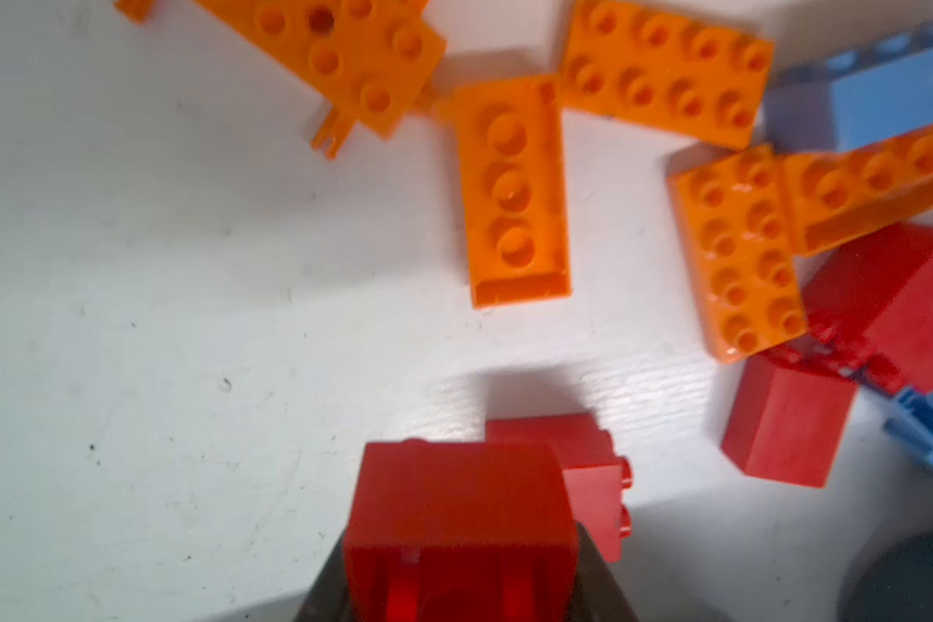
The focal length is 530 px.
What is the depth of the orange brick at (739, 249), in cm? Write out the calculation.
Physical span ≈ 6.0 cm
Opposite edges: (719, 160), (762, 349)
Span in pixels = √((762 − 719)² + (349 − 160)²) = 194 px
Depth = focal length × physical span ÷ span in pixels = 530 × 6.0 ÷ 194 = 16.4 cm
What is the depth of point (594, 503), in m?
0.160
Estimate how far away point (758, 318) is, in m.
0.177
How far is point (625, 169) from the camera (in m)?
0.174
